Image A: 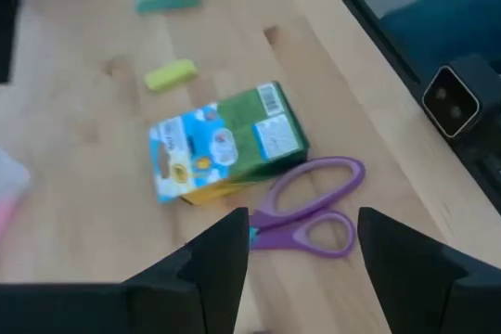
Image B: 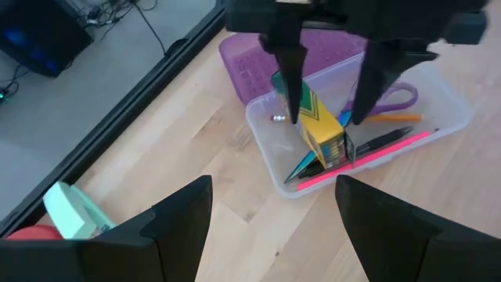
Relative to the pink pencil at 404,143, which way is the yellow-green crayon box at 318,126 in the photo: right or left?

Left

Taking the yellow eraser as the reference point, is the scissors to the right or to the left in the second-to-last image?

Right

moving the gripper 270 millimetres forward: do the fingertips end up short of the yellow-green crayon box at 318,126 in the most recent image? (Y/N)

N

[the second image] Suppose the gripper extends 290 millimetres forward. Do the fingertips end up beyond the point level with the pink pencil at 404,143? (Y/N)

Y

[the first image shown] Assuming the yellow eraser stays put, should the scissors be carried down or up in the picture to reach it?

Up

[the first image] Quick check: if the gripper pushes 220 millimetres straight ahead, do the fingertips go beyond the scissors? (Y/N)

Y

